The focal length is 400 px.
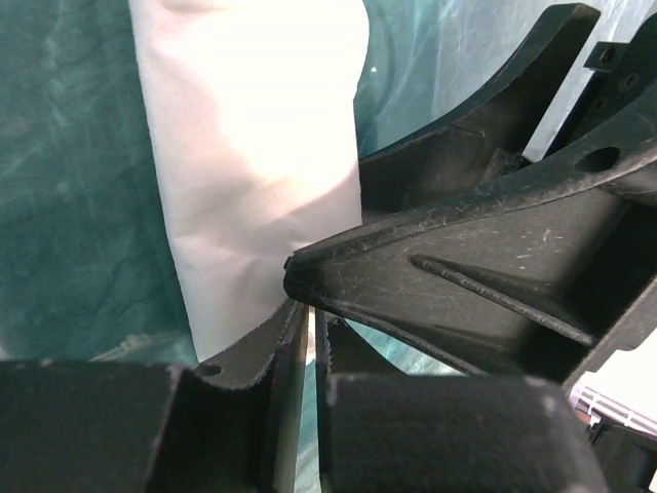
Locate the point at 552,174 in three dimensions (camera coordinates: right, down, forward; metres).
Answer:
(0.051, -0.017, 0.090)

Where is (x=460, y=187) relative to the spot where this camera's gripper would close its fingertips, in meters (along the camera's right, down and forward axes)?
(0.057, -0.041, 0.005)

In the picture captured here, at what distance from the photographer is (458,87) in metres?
0.21

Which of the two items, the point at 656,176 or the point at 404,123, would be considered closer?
the point at 656,176

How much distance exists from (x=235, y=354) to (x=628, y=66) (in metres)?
0.14

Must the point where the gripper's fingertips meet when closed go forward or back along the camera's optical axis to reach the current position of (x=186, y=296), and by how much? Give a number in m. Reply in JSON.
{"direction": "back", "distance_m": 0.021}

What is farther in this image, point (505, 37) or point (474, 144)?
point (505, 37)

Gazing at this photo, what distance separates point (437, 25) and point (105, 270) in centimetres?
17.1

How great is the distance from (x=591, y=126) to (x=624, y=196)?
0.152 ft

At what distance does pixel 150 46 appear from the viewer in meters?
0.09

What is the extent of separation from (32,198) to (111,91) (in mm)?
35

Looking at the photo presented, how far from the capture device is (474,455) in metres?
0.03

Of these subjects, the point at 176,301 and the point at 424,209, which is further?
the point at 176,301

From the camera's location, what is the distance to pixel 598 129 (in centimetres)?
9.1

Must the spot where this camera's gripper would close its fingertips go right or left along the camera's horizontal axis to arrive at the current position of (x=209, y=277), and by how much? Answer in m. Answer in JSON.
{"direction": "left", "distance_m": 0.030}

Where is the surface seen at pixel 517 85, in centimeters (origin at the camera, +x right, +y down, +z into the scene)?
(6.6, -5.6, 13.7)

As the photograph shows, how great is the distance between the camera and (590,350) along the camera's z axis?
99mm

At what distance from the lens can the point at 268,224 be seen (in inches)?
4.93

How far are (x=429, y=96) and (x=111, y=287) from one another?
0.16 metres

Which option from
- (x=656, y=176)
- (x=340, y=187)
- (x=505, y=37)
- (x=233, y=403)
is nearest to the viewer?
(x=233, y=403)

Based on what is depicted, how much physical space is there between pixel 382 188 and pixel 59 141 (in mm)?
103

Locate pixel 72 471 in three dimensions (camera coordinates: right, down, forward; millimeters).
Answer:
(-19, 16, 29)

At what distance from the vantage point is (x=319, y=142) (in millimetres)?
125

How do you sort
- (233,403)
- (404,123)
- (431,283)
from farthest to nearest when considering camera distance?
(404,123)
(431,283)
(233,403)

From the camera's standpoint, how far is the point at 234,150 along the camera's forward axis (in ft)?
0.36

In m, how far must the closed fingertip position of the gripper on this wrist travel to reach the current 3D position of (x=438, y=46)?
0.13

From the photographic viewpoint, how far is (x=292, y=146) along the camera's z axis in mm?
120
